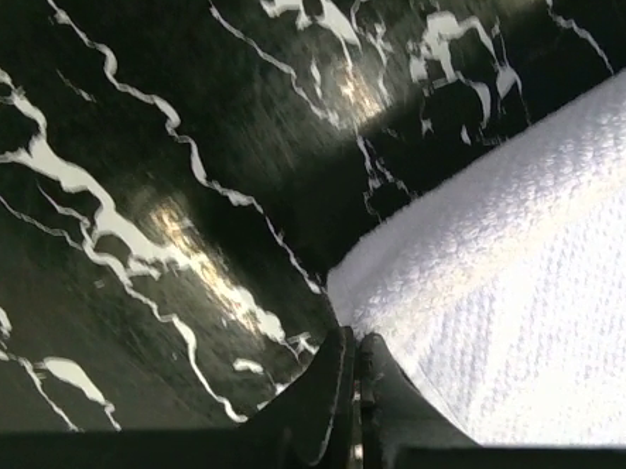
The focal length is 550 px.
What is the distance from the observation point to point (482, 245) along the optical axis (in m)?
0.14

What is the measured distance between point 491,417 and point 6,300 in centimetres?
19.9

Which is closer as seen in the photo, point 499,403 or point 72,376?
point 72,376

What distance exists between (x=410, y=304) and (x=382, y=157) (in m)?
0.07

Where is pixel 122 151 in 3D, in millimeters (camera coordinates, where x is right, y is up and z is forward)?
(-62, 27, 191)

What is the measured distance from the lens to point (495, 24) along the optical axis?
0.19 metres

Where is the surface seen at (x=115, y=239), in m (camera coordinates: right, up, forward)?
(-0.068, -0.002, 0.199)

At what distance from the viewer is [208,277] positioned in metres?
0.21

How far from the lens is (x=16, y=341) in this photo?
0.672 ft

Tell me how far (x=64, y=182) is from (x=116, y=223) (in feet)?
0.07

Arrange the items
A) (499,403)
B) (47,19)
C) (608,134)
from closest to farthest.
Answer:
(608,134), (47,19), (499,403)

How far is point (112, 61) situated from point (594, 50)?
0.17 meters

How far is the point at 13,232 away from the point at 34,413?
0.07 metres

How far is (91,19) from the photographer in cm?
17.8

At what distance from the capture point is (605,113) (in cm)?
14.3

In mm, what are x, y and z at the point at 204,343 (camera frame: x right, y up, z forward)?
(-42, -43, 215)

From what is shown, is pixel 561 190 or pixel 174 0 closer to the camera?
pixel 561 190

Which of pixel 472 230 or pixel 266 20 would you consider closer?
pixel 472 230

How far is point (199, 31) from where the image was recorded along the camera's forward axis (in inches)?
7.19

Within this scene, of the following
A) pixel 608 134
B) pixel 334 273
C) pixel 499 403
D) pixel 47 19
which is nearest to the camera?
pixel 608 134

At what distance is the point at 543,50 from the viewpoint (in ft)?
0.65

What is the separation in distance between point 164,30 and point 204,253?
7.5cm

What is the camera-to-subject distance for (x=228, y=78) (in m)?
0.19
